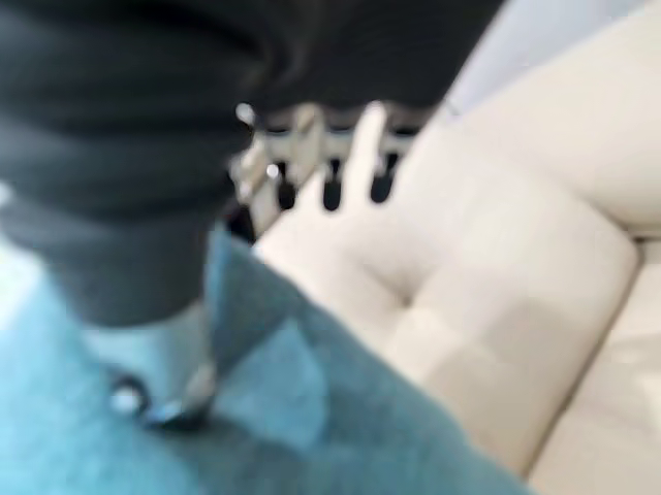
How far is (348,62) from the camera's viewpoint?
0.210 ft

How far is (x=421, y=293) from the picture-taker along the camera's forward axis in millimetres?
522

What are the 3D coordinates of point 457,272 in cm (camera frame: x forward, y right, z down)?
(51.9, 22.6, 1.5)

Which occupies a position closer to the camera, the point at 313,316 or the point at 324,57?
the point at 324,57

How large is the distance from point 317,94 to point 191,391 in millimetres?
76

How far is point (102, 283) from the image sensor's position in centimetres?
6.3

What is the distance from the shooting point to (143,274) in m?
0.063

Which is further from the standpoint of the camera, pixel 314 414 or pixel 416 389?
pixel 416 389

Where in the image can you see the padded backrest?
[495,258]

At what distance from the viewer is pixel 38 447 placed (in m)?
0.076

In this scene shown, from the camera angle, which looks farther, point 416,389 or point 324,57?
point 416,389

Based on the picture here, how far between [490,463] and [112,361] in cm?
11.6

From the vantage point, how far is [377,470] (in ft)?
0.276

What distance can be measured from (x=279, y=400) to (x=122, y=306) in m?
0.045

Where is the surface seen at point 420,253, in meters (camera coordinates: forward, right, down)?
(0.532, 0.173, -0.016)

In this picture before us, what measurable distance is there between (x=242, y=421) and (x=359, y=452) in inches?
1.23

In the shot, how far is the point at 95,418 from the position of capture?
0.078m

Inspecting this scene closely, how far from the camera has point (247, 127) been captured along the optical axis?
58 mm
